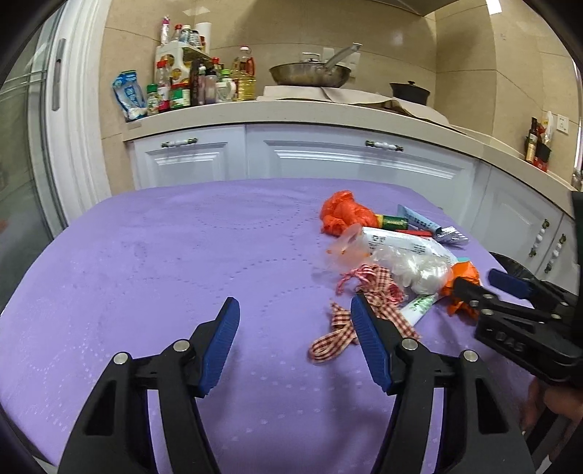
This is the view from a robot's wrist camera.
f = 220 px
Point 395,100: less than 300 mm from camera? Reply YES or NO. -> NO
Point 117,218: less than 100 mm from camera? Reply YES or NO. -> NO
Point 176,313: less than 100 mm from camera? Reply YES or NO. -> NO
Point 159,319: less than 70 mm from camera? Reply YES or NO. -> NO
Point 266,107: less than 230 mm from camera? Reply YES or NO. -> NO
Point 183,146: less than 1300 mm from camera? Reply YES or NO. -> YES
